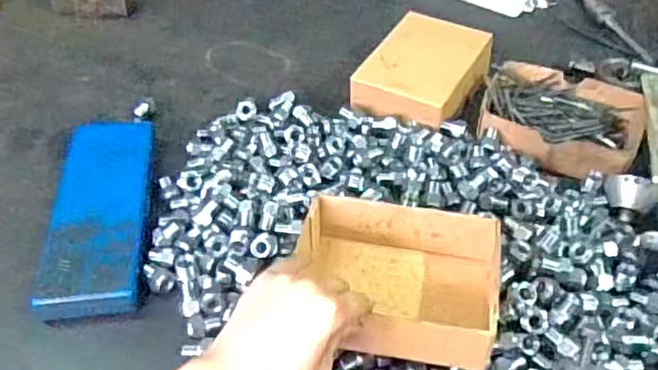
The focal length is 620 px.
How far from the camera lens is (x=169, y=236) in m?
0.602

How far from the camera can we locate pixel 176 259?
58.0 centimetres

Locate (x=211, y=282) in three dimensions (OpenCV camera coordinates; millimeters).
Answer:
(-105, 87, 557)

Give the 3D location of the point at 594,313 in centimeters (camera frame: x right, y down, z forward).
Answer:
(23.0, 11.1, 54.0)

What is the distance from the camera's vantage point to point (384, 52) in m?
0.770

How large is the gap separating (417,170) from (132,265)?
29.8cm

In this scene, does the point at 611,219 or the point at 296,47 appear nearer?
the point at 611,219

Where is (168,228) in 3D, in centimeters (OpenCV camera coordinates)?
(-15.6, 4.3, 60.8)

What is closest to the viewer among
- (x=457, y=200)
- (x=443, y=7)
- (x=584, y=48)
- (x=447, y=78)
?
(x=457, y=200)

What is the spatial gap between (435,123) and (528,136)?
0.103 metres

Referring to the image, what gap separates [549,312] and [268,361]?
0.887 ft

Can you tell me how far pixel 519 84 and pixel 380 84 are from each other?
170 millimetres

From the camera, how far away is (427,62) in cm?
75.9

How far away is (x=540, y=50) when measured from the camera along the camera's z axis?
2.888ft

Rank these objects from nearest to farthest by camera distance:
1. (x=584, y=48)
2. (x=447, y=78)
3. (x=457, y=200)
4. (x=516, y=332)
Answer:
1. (x=516, y=332)
2. (x=457, y=200)
3. (x=447, y=78)
4. (x=584, y=48)

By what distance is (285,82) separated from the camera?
81.1cm

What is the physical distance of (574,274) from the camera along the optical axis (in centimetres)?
54.8

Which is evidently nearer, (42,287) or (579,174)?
(42,287)

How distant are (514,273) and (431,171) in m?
0.148

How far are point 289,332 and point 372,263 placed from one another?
171 mm

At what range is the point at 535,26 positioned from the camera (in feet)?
3.018

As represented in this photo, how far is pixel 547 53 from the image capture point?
2.859 ft

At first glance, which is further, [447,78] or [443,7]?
[443,7]
